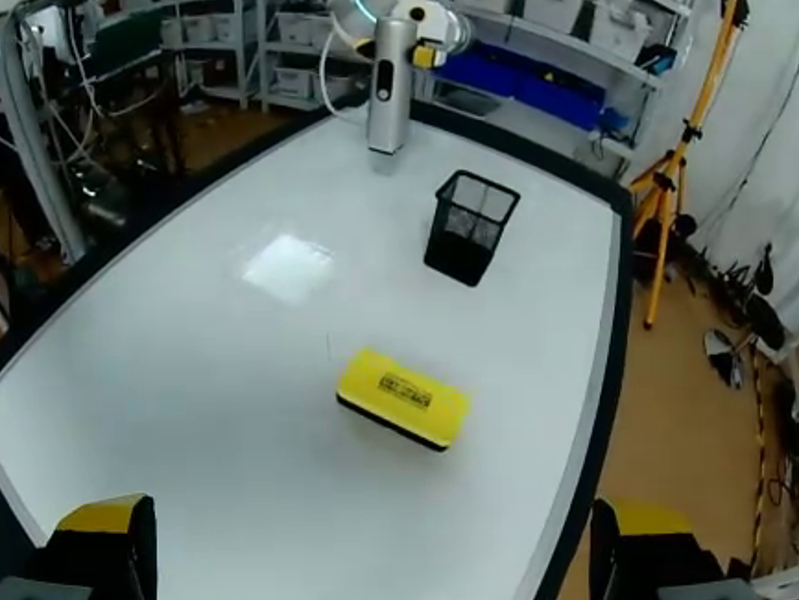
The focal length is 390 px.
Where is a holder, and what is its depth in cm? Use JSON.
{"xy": [471, 226], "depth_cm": 37.9}
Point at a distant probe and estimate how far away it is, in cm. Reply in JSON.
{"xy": [386, 102], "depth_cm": 42.1}
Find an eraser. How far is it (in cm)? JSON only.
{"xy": [401, 396], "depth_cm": 32.1}
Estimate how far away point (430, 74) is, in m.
1.67
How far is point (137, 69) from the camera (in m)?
1.19
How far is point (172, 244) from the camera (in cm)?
44.5
